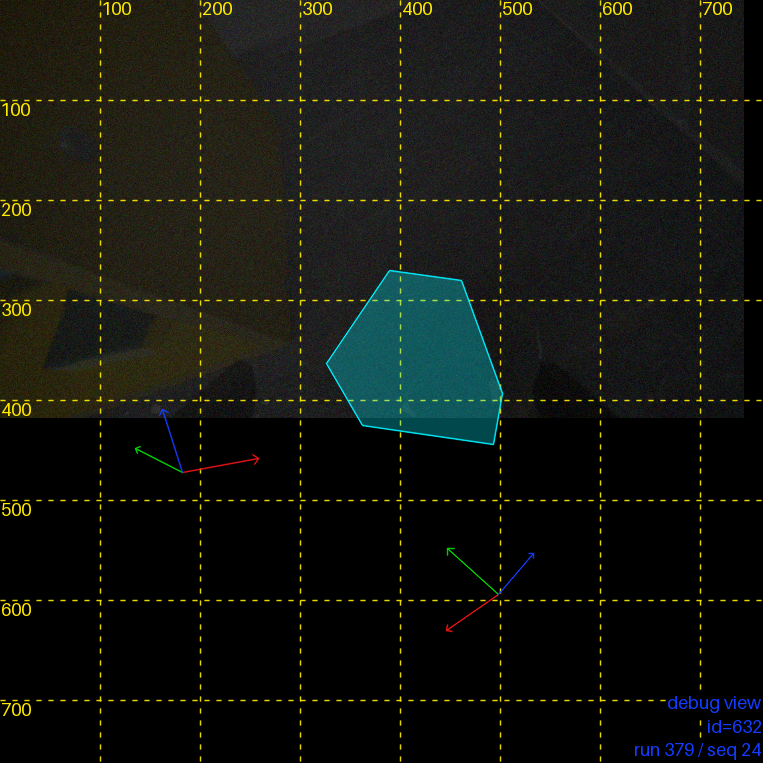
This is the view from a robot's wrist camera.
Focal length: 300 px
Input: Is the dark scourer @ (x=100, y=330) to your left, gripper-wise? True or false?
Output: true
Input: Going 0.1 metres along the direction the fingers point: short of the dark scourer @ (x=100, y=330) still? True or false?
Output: false
